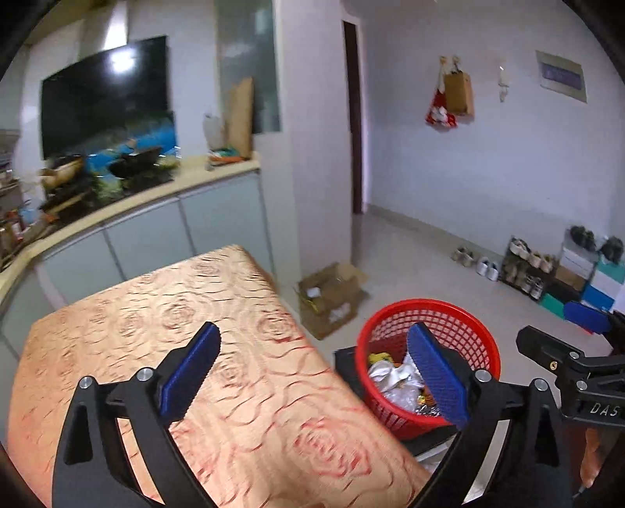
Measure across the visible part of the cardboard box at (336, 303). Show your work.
Actual span ≈ 29.5 cm
Edges: (316, 272), (348, 321)
Apparent span = √((348 − 316)² + (321 − 272)²) = 59 px
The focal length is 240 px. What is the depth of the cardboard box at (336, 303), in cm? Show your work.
Distance from the camera = focal length × actual span / apparent span = 240 × 29.5 / 59 = 120.0 cm
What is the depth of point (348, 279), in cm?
111.3
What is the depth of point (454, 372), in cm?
6.7
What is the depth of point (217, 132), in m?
1.223
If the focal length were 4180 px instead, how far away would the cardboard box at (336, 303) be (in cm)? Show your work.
Distance from the camera = focal length × actual span / apparent span = 4180 × 29.5 / 59 = 2090.0 cm
